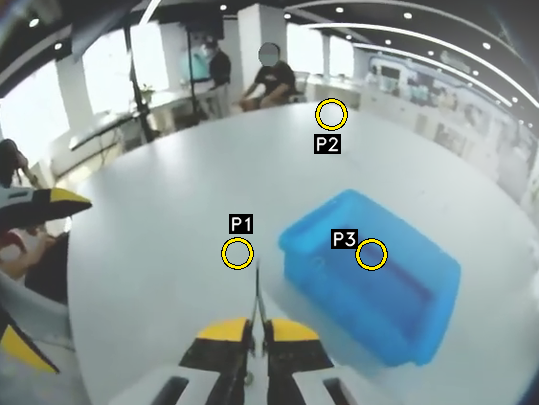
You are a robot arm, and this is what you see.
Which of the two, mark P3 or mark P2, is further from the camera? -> mark P2
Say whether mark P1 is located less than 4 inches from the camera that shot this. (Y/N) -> N
